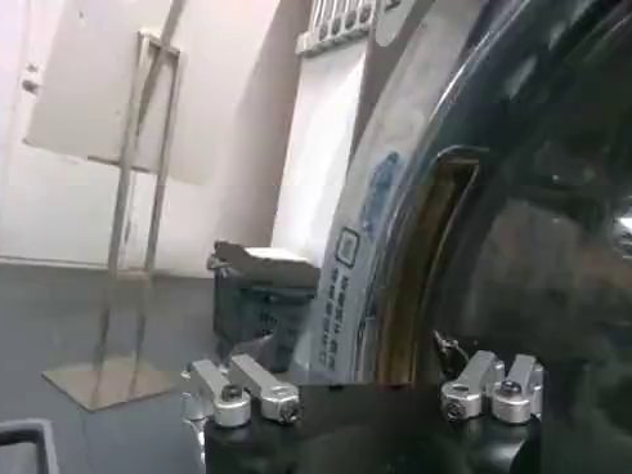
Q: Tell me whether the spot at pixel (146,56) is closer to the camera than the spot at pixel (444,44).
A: Nope.
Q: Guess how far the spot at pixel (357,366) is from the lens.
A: 25.5 cm.
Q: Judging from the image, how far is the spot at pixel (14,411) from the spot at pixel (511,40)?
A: 131.3 cm.
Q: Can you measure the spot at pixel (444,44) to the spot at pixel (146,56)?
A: 121.8 cm.
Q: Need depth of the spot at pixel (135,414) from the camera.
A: 115.3 cm.
